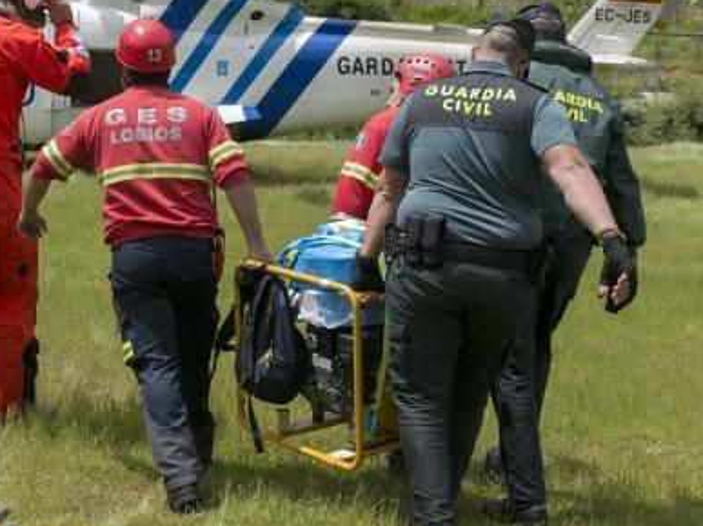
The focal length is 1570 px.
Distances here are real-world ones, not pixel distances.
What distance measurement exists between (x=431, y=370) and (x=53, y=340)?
174 inches

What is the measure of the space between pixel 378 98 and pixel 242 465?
11310 millimetres

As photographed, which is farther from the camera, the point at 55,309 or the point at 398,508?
the point at 55,309

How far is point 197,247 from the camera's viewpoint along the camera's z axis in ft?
21.4

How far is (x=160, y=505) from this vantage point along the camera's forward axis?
638cm

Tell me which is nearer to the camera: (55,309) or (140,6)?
(55,309)

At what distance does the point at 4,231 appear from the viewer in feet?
24.3

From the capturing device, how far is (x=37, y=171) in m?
6.79

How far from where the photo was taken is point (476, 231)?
223 inches

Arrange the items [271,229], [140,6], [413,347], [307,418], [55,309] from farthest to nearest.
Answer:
[140,6]
[271,229]
[55,309]
[307,418]
[413,347]

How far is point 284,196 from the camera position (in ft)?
56.6

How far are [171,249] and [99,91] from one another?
36.1 ft

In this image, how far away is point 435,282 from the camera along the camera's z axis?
5.68 meters

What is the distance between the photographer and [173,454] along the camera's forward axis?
636 cm

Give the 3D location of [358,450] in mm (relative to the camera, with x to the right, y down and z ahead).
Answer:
(26, 731, 6198)

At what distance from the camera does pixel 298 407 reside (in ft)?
26.6

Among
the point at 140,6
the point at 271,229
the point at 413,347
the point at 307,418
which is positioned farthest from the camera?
the point at 140,6

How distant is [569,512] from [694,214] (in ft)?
36.4

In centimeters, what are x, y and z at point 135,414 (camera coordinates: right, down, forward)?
(-107, 75, 780)

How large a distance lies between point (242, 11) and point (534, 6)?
10.5 m

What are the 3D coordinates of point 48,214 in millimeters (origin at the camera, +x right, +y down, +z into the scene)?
(-3018, -476, 15500)

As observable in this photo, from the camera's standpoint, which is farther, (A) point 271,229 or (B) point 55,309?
(A) point 271,229

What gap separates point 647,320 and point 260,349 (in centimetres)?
543
